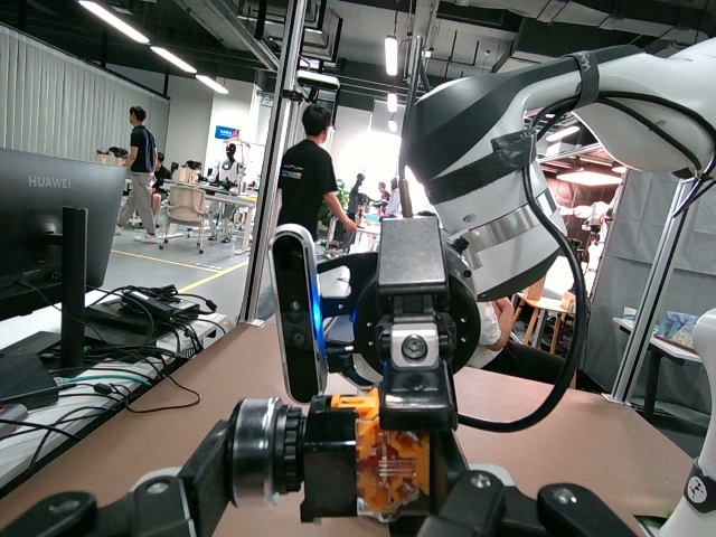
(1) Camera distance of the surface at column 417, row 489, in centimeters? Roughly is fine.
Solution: Close to 14 centimeters.
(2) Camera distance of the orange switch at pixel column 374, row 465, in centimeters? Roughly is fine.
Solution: Close to 14 centimeters.
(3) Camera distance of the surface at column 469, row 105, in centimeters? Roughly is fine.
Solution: Close to 34 centimeters.
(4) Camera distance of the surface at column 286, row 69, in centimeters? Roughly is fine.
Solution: Close to 125 centimeters.
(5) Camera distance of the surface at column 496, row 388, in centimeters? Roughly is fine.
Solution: Close to 126 centimeters.
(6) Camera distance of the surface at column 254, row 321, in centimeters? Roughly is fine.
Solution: Close to 141 centimeters.
